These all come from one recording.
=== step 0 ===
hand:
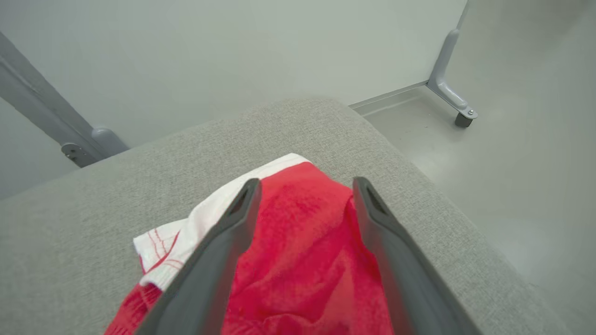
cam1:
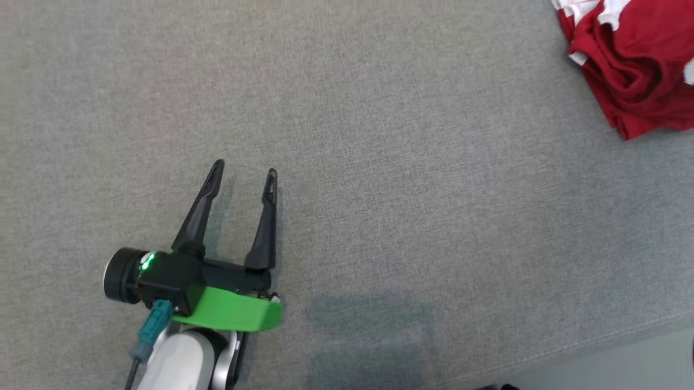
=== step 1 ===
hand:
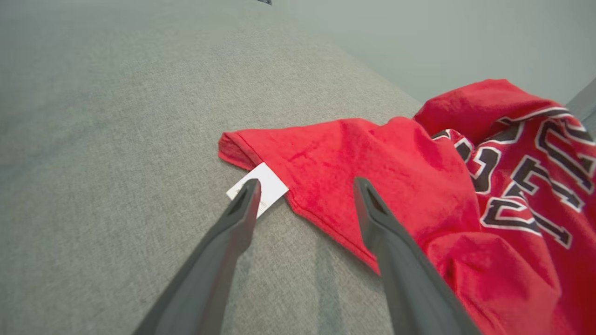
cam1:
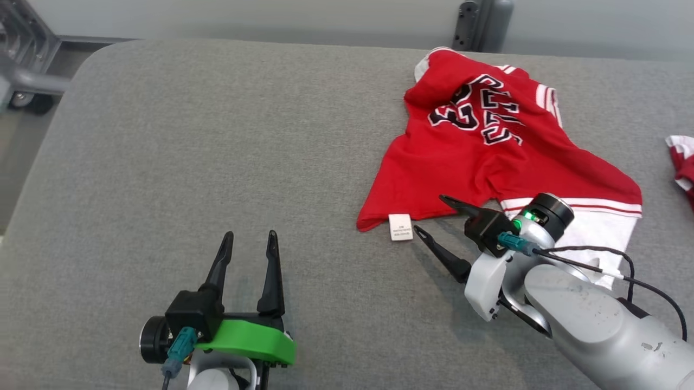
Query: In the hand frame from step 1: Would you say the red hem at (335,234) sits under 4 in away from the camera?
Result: nope
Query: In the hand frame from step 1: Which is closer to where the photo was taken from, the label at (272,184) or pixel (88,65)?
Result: the label at (272,184)
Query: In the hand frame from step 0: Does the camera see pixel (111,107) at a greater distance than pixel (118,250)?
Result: yep
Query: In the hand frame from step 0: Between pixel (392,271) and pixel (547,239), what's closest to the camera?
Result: pixel (392,271)
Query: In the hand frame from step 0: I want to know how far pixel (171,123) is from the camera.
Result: approx. 21.5 in
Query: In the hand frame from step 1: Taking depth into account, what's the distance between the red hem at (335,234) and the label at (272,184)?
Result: approx. 2.0 in
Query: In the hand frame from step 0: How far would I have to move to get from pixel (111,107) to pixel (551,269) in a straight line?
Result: approx. 41.6 in
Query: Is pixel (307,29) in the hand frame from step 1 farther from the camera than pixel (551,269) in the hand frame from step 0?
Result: nope
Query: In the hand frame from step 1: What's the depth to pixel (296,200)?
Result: approx. 6.1 in
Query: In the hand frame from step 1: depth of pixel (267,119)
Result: approx. 8.5 in
